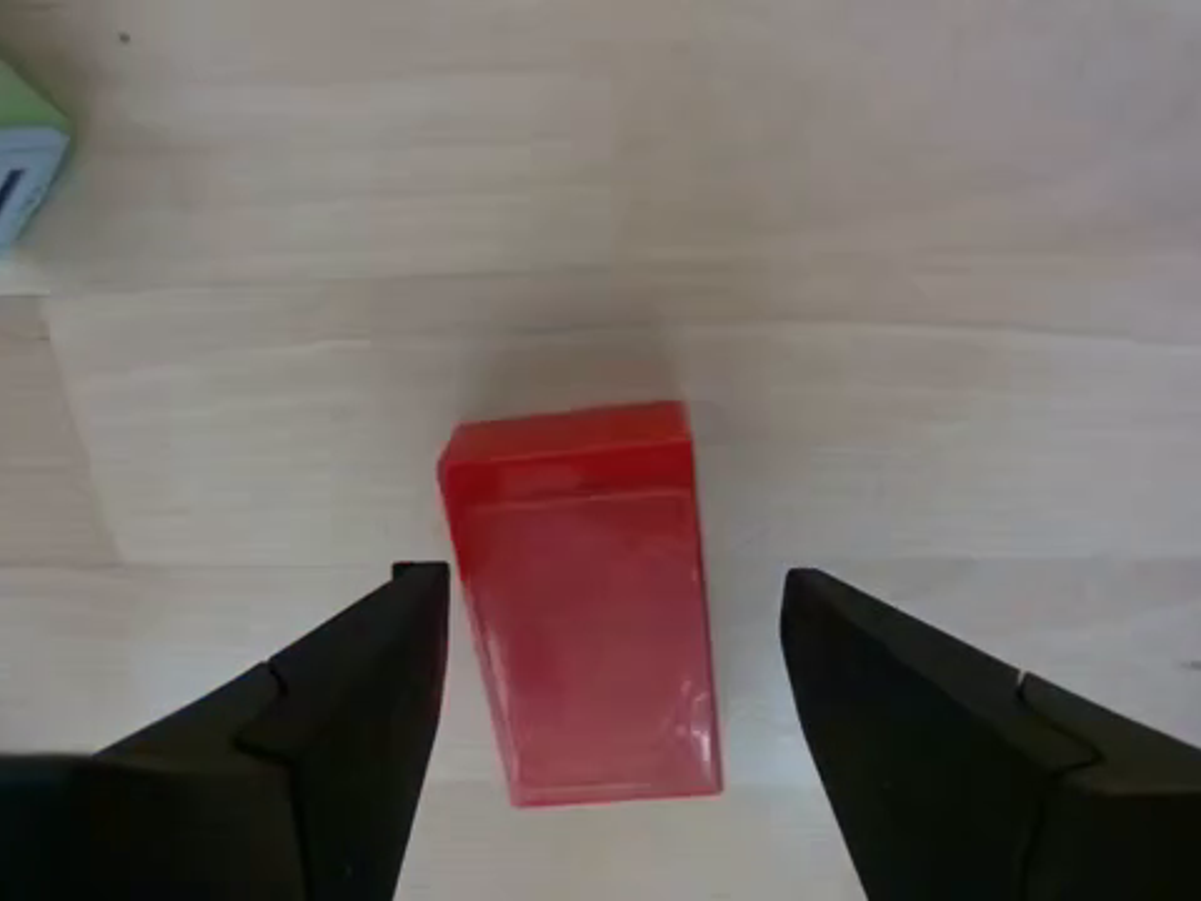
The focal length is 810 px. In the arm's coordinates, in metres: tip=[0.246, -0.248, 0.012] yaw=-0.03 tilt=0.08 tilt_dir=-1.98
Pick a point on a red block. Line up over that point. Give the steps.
Red block: pixel (581, 601)
Going straight down, the gripper lands at: (611, 582)
Offset right in the picture ≈ -0.004 m
Offset up in the picture ≈ -0.003 m
Picture right, in the arm's axes = (cos(yaw), sin(yaw)) = (cos(-0.03), sin(-0.03)) = (1.000, -0.030)
Picture up, in the arm's axes = (-sin(yaw), cos(yaw)) = (0.030, 1.000)
Move = offset right * picture right + offset up * picture up = -0.004 * (1.000, -0.030) + (-0.003) * (0.030, 1.000) = (-0.004, -0.003) m
Target = tip + move = (0.246, -0.248) + (-0.004, -0.003) = (0.242, -0.251) m
Distance to move = sqrt((-0.004)^2 + (-0.003)^2) = 0.005 m
Lined up before moving (within 0.02 m)? 0.005 < 0.02, so yes
